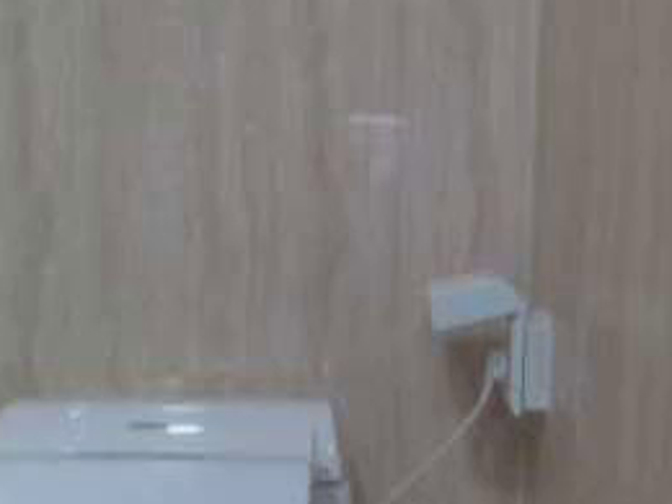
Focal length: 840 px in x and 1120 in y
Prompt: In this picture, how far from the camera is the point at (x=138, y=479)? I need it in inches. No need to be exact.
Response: ~33 inches

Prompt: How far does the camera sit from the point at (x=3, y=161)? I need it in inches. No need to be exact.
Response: ~46 inches

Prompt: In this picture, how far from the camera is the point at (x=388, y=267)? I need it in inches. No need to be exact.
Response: ~46 inches

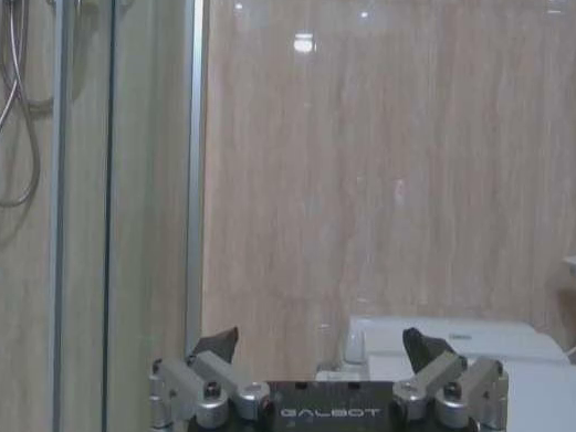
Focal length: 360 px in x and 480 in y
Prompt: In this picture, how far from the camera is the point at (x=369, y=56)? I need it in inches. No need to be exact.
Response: ~37 inches

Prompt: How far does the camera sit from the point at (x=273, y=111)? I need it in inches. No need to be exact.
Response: ~37 inches

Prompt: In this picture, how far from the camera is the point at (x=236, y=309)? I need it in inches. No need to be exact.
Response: ~37 inches

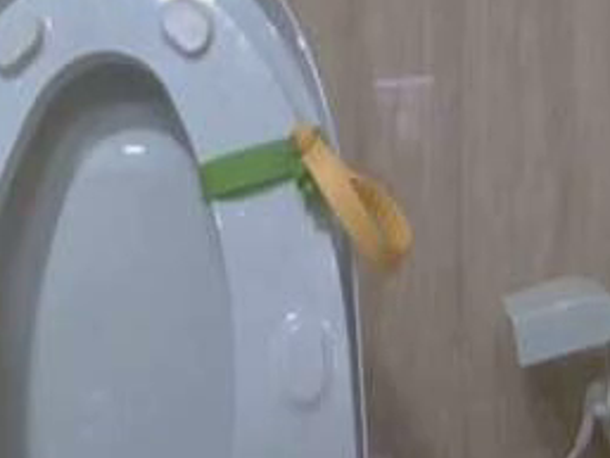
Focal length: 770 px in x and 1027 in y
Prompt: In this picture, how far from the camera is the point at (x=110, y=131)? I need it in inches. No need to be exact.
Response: ~24 inches

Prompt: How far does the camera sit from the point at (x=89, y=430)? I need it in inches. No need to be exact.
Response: ~23 inches

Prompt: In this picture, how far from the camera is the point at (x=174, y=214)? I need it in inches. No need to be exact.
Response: ~24 inches

